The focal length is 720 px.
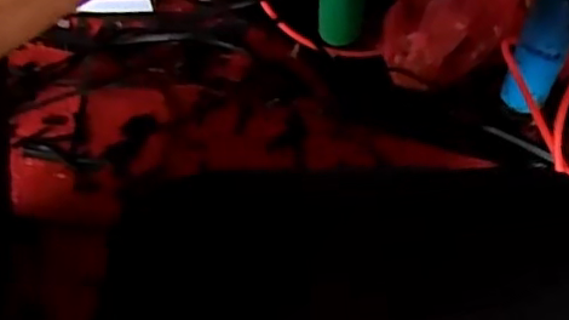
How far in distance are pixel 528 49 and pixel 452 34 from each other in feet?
0.365

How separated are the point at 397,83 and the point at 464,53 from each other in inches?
3.67

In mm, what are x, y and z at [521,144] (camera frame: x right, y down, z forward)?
(303, -19, 898)

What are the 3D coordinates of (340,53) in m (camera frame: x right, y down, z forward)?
(0.079, -0.144, 0.980)

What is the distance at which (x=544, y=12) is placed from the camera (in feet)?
2.426

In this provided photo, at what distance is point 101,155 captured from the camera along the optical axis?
0.891m

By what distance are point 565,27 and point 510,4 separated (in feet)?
0.590

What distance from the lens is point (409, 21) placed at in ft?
3.144

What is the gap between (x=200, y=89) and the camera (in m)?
0.936

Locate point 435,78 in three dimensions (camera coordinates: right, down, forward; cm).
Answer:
(19.8, -10.6, 92.5)

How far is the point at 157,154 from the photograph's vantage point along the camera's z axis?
2.978ft

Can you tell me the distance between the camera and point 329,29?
0.971 meters

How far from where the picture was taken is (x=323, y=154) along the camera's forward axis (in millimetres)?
886

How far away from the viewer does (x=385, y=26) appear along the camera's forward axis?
95.2cm

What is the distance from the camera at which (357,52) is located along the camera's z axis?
98.2cm
